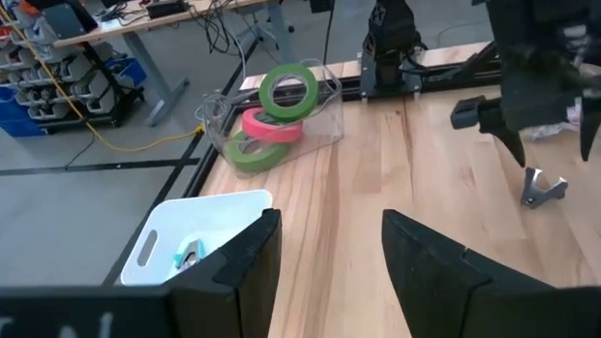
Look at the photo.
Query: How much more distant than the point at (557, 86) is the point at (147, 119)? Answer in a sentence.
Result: Along the depth axis, the point at (147, 119) lies beyond the point at (557, 86) by 98.2 inches.
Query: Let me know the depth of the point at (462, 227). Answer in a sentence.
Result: From the viewpoint of this photo, the point at (462, 227) is 16.6 inches away.
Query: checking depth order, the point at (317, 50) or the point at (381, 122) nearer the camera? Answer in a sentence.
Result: Of the point at (317, 50) and the point at (381, 122), the shallower in depth is the point at (381, 122).
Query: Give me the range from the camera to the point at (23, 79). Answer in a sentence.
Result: By my estimate, the point at (23, 79) is 102.0 inches from the camera.
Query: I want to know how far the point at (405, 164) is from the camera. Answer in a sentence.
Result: Seen from the camera, the point at (405, 164) lies at a depth of 20.8 inches.
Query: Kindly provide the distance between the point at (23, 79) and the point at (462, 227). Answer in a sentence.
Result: The real-world distance between the point at (23, 79) and the point at (462, 227) is approximately 134.0 inches.
